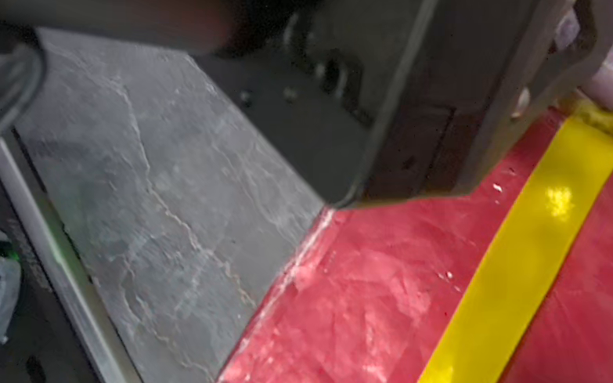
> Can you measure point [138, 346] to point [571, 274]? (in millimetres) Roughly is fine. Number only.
206
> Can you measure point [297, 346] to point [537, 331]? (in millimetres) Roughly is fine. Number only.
68
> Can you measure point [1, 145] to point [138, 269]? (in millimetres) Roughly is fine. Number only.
114
